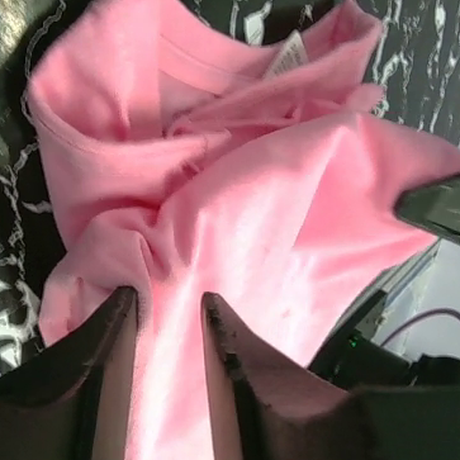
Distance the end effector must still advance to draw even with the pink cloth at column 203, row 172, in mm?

The forward distance from the fingertips along the gripper's pointing direction to the pink cloth at column 203, row 172 is 50 mm.

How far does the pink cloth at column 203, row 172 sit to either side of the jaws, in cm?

With respect to the gripper tips, the lateral displacement of the pink cloth at column 203, row 172 is 1 cm right.

